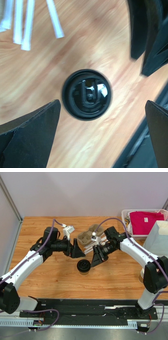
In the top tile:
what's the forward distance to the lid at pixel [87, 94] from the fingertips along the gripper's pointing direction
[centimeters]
6.4 centimeters.
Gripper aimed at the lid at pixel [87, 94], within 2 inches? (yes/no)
No.
